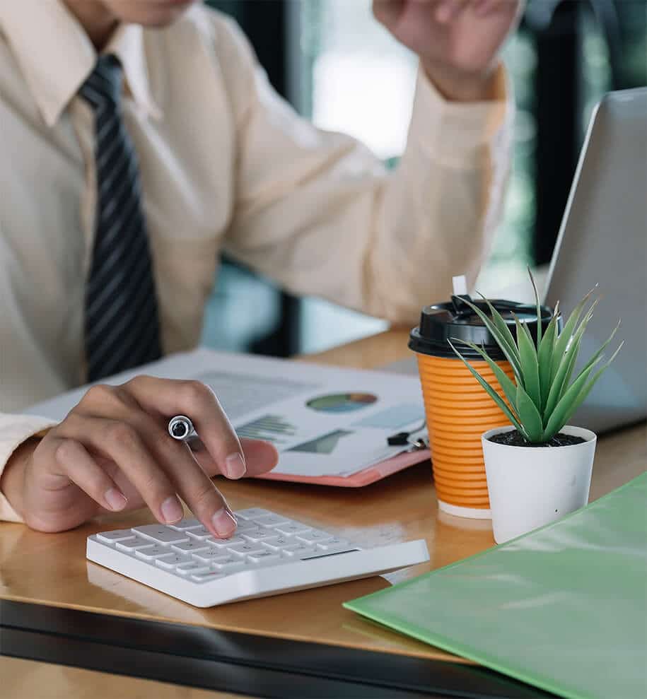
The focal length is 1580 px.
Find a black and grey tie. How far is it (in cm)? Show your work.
Pixel: (119, 242)
Edge pixels: (107, 55), (124, 369)
Apparent span = √((124 - 107)² + (369 - 55)²) = 314 px
Real span ≈ 29.2 cm
Depth = focal length · real span / apparent span = 1580 · 29.2 / 314 = 146.9 cm
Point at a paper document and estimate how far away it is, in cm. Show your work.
Pixel: (294, 408)
Edge pixels: (25, 410), (421, 425)
Apparent span = √((421 - 25)² + (425 - 410)²) = 396 px
Real span ≈ 28.6 cm
Depth = focal length · real span / apparent span = 1580 · 28.6 / 396 = 114.1 cm
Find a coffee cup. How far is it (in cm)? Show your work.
Pixel: (464, 394)
Edge pixels: (455, 514), (468, 296)
Apparent span = √((468 - 455)² + (514 - 296)²) = 218 px
Real span ≈ 13.1 cm
Depth = focal length · real span / apparent span = 1580 · 13.1 / 218 = 94.9 cm
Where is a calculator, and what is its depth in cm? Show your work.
Pixel: (242, 558)
Edge pixels: (86, 555), (428, 558)
Apparent span = √((428 - 86)² + (558 - 555)²) = 342 px
Real span ≈ 18.7 cm
Depth = focal length · real span / apparent span = 1580 · 18.7 / 342 = 86.4 cm
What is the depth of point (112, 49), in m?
1.50
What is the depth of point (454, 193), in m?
1.52
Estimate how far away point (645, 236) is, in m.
1.03
